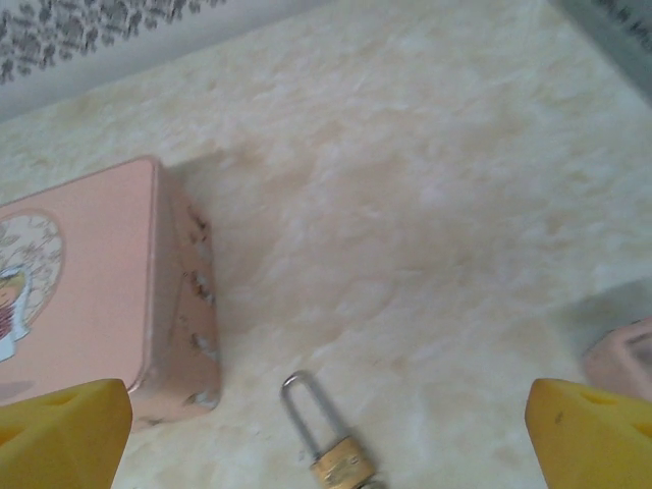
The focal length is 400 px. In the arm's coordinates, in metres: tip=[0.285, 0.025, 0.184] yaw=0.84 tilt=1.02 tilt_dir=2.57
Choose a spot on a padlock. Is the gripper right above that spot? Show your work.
Padlock: pixel (342, 468)
Where the gripper would land: (400, 454)
Offset right in the picture ≈ -0.033 m
Offset up in the picture ≈ -0.007 m
Picture right, in the arm's axes = (cos(yaw), sin(yaw)) = (cos(0.84), sin(0.84)) = (0.667, 0.745)
Picture up, in the arm's axes = (-sin(yaw), cos(yaw)) = (-0.745, 0.667)
Move = offset right × picture right + offset up × picture up = -0.033 × (0.667, 0.745) + (-0.007) × (-0.745, 0.667) = (-0.017, -0.029) m
Target = tip + move = (0.285, 0.025) + (-0.017, -0.029) = (0.268, -0.004) m
Length of the move = √((-0.017)² + (-0.029)²) = 0.034 m
Lined up (within 0.02 m)? 0.034 ≥ 0.02, so no
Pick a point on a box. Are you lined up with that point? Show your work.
Box: pixel (107, 287)
Where the gripper would land: (400, 454)
Offset right in the picture ≈ -0.160 m
Offset up in the picture ≈ 0.089 m
Picture right, in the arm's axes = (cos(yaw), sin(yaw)) = (cos(0.84), sin(0.84)) = (0.667, 0.745)
Picture up, in the arm's axes = (-sin(yaw), cos(yaw)) = (-0.745, 0.667)
Move = offset right × picture right + offset up × picture up = -0.160 × (0.667, 0.745) + 0.089 × (-0.745, 0.667) = (-0.173, -0.060) m
Target = tip + move = (0.285, 0.025) + (-0.173, -0.060) = (0.112, -0.035) m
Length of the move = √((-0.173)² + (-0.060)²) = 0.183 m
Lined up (within 0.02 m)? 0.183 ≥ 0.02, so no
